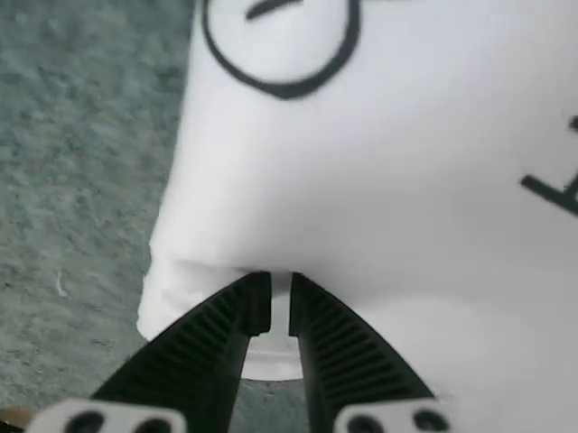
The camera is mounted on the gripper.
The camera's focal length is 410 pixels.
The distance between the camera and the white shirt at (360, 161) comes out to 111 millimeters.
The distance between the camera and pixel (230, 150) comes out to 112 millimeters.
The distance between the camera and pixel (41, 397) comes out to 204 millimeters.
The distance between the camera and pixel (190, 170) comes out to 117 millimeters.
